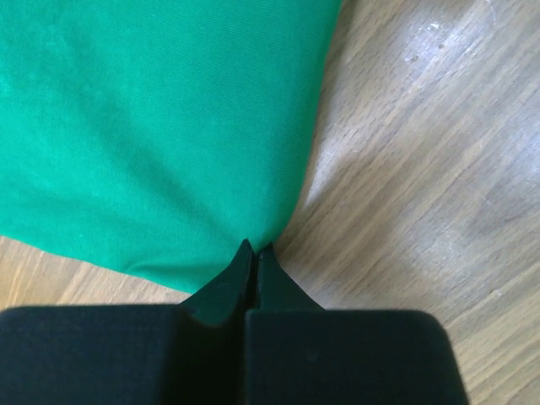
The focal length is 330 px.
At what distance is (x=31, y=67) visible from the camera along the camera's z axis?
160mm

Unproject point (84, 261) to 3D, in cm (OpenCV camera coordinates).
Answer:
(-10.7, 3.1, 18.7)

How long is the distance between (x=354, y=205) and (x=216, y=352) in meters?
0.10

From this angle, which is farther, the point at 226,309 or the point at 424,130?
the point at 424,130

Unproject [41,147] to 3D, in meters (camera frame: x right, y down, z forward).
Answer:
(-0.120, -0.031, 0.170)

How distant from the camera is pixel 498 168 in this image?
4.61 inches

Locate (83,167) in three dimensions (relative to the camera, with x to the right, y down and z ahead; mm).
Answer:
(-95, -20, 165)

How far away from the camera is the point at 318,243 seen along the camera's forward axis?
14.6 centimetres

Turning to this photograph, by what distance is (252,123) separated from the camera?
138 mm

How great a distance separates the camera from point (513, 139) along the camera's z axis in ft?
0.37

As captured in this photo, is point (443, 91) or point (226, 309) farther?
point (443, 91)

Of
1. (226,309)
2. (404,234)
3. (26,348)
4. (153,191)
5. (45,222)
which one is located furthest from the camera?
(45,222)

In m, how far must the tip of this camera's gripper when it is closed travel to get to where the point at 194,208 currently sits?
0.04

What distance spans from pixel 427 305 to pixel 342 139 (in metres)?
0.08

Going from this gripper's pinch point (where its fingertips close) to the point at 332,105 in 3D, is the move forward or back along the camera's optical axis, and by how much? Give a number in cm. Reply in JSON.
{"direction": "back", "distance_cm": 1.9}

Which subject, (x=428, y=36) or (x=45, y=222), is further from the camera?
(x=45, y=222)

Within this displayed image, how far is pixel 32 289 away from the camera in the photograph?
217 mm

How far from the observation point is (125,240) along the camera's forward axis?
17.3cm

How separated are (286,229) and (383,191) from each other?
0.04 m

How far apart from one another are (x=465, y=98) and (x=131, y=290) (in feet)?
0.61

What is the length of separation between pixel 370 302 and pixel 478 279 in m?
0.04

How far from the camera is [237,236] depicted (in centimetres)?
15.3

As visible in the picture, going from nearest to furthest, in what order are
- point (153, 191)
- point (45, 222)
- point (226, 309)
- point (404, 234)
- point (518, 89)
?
point (226, 309), point (518, 89), point (404, 234), point (153, 191), point (45, 222)

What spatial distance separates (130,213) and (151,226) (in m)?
0.01

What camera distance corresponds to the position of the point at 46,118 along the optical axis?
16.5 cm

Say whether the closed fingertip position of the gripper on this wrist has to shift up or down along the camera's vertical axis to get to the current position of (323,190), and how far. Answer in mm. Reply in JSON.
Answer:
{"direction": "up", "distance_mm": 23}

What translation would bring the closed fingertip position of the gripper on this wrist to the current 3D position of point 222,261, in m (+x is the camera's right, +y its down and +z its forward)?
(-0.018, 0.010, 0.010)
